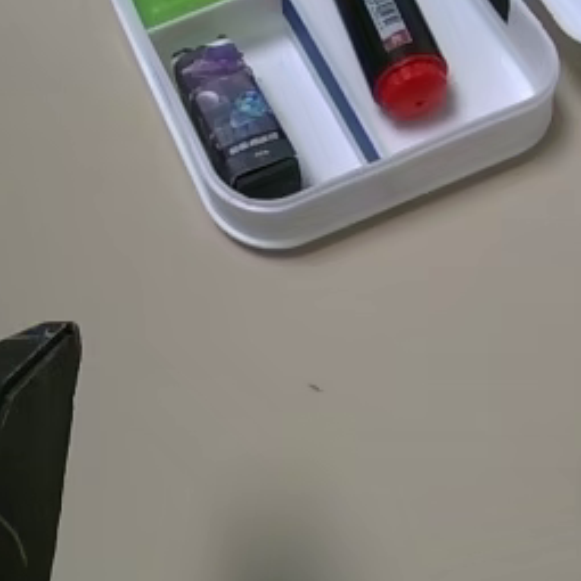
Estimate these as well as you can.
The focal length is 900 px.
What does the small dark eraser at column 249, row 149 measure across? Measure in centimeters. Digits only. 1.7
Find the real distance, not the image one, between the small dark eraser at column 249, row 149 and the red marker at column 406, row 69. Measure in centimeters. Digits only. 4.0
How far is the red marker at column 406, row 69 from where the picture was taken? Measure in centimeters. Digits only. 20.0
